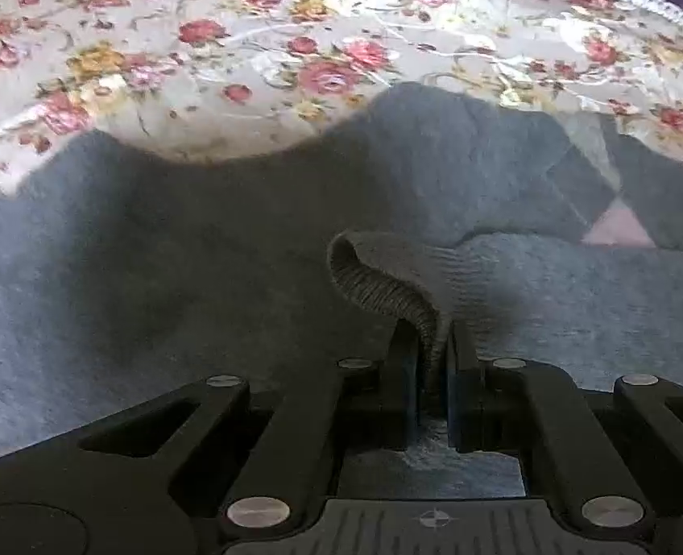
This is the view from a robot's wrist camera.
**Question:** Is a floral bedspread visible?
**Answer:** Yep

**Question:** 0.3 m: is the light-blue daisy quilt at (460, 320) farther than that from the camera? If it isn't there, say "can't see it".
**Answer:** can't see it

**Question:** Give a pixel on the small grey knit sweater, and its distance along the optical axis in meters. If it isn't there, say "can't see it".
**Answer:** (79, 241), 0.175 m

